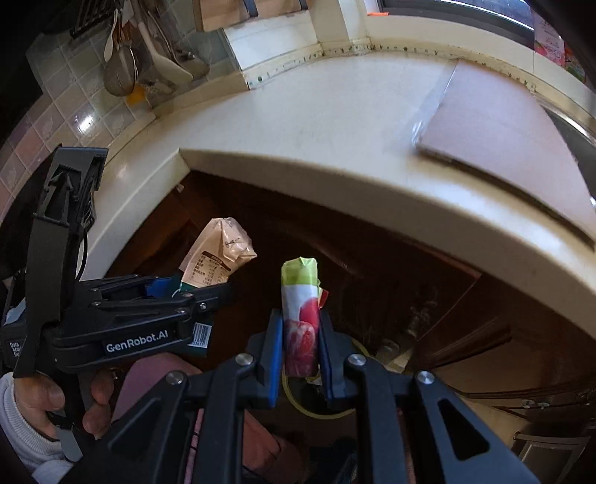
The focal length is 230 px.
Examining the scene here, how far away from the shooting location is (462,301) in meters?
0.154

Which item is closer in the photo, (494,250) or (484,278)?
(494,250)

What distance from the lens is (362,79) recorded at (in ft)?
0.755

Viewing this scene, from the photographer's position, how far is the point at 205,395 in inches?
2.51

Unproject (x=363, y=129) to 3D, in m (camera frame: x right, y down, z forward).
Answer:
(0.049, -0.097, 0.151)

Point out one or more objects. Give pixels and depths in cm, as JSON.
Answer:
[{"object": "flattened green-and-red wrapper", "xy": [301, 312], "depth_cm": 11.0}, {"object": "overhanging cream countertop", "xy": [335, 122], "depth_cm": 16.8}]

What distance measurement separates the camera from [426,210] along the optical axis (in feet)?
0.357

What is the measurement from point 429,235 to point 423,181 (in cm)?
3.3

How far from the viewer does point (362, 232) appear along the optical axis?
175 millimetres

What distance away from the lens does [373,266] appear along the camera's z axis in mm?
210

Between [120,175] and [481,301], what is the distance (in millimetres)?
547

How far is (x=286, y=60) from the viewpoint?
343mm

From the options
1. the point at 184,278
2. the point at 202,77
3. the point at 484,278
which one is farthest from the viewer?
the point at 202,77

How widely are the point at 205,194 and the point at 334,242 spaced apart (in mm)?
219

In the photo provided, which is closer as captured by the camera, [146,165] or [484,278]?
[484,278]

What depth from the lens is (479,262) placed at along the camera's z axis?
0.105 m

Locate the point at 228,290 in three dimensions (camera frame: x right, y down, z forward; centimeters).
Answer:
(-5.8, 2.9, 18.1)

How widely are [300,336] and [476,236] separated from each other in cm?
10.8
